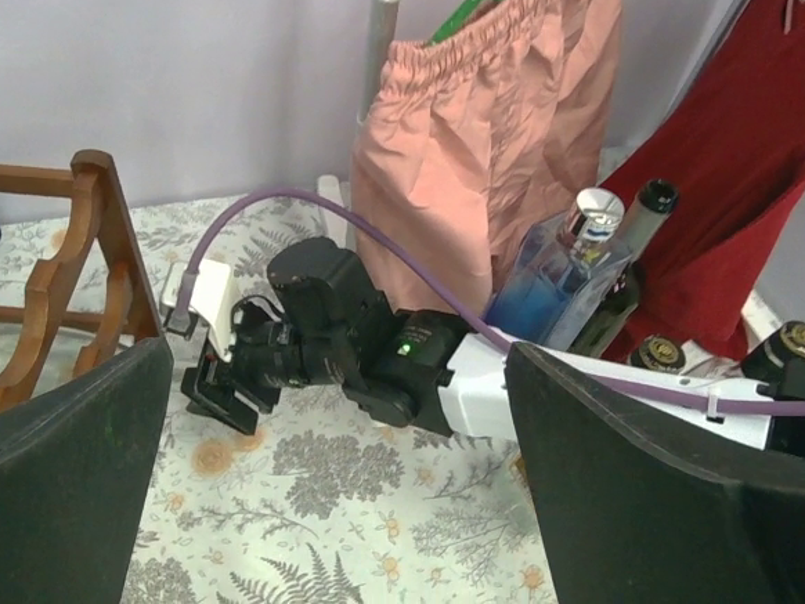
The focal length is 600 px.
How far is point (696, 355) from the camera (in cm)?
70.8
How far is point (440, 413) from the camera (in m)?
0.41
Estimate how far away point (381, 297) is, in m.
0.45
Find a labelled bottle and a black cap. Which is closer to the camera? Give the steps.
Labelled bottle: at (569, 264), depth ≈ 42.7 cm
Black cap: at (659, 355), depth ≈ 37.1 cm
Depths: 37.1 < 42.7
Closer: black cap
